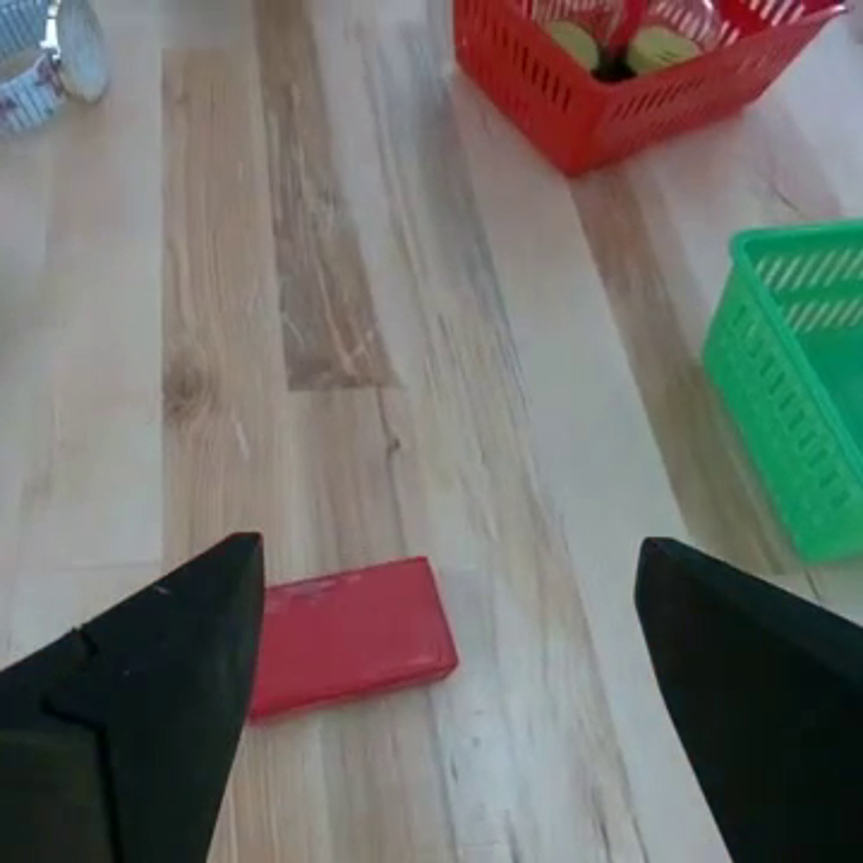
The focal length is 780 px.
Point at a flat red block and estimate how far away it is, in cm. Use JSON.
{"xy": [341, 646], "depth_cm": 22.1}
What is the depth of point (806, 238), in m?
0.264
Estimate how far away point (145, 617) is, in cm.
7.9
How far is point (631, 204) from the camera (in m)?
0.345
